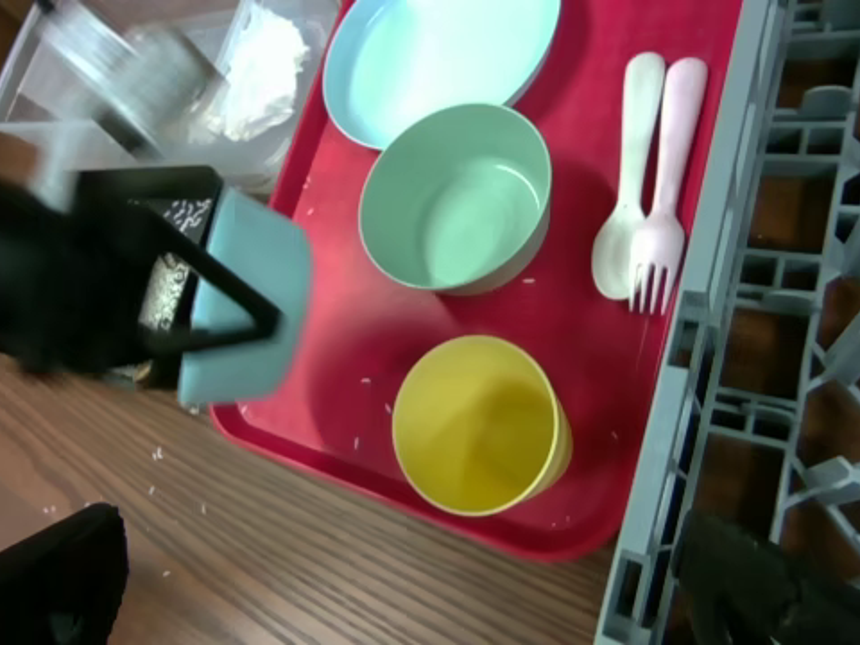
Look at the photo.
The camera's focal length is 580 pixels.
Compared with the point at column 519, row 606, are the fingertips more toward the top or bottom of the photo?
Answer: The fingertips are nearer the top of the photo than the point at column 519, row 606.
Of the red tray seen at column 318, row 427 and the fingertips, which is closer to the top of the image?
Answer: The red tray seen at column 318, row 427 is closer to the top edge than the fingertips.
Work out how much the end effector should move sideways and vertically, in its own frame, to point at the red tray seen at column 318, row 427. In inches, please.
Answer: Move the gripper 2.2in left and 6.0in down.
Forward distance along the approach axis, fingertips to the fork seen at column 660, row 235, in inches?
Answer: 8.8in.
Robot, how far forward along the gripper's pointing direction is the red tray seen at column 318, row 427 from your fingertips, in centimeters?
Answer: 25.0cm along the approach axis.
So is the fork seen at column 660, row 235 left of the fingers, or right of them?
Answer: I'm going with right.
